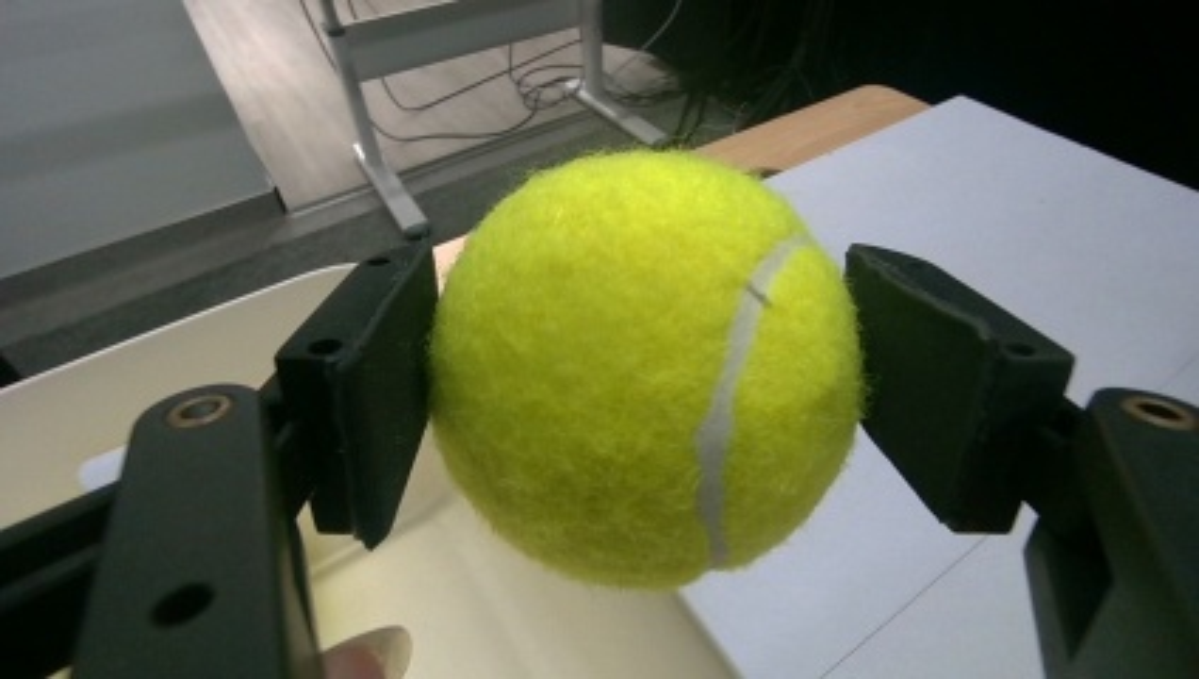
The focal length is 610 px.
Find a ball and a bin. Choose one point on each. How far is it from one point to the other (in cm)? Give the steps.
Ball: pixel (623, 352), depth: about 8.2 cm
Bin: pixel (145, 383), depth: about 20.9 cm
Gap in the image plane: about 15.9 cm
Depth gap = 20.9 - 8.2 = 12.7 cm
Distance = sqrt(gap in the image plane^2 + depth gap^2) = sqrt(15.9^2 + 12.7^2) = 20.3 cm
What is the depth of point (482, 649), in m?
0.262
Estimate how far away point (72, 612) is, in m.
0.065
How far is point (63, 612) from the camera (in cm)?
6.4
